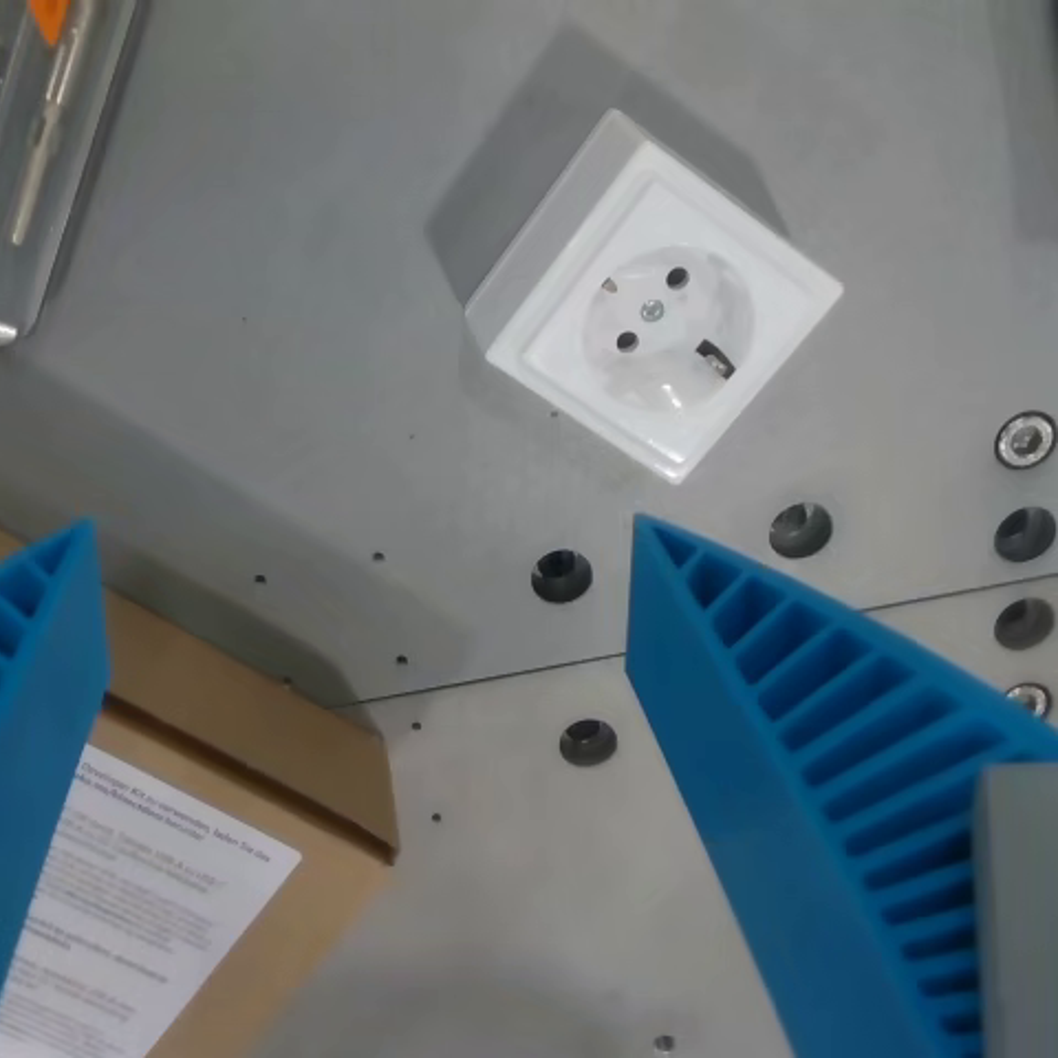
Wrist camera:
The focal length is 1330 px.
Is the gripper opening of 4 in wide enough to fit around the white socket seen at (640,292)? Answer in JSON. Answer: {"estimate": true}
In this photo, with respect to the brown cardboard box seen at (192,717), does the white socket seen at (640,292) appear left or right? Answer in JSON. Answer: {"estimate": "right"}
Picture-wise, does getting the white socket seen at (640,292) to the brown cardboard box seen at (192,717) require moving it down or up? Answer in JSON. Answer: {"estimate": "down"}
